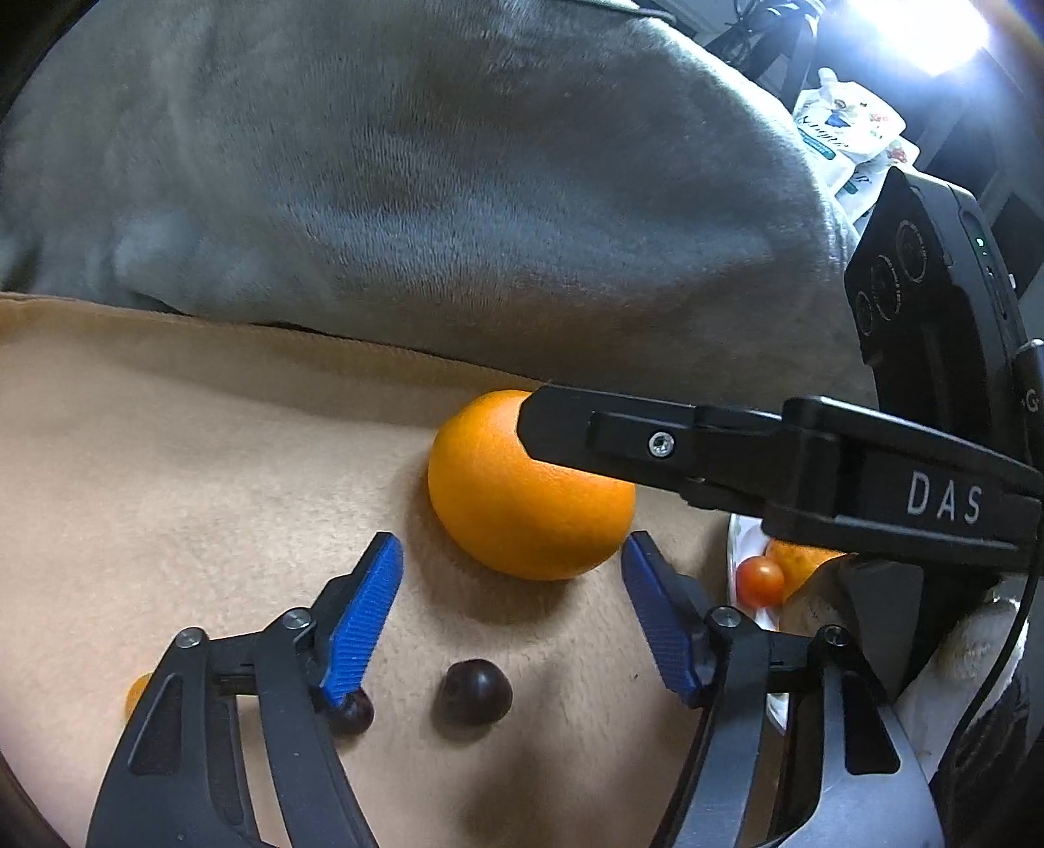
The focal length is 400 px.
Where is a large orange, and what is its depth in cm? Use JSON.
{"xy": [522, 495], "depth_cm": 11.7}
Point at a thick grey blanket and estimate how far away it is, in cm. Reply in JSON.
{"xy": [425, 195], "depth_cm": 10.9}
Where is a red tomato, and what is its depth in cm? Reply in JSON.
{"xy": [758, 582], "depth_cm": 18.6}
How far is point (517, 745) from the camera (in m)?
0.11
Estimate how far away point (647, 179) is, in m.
0.12
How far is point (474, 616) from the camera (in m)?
0.14
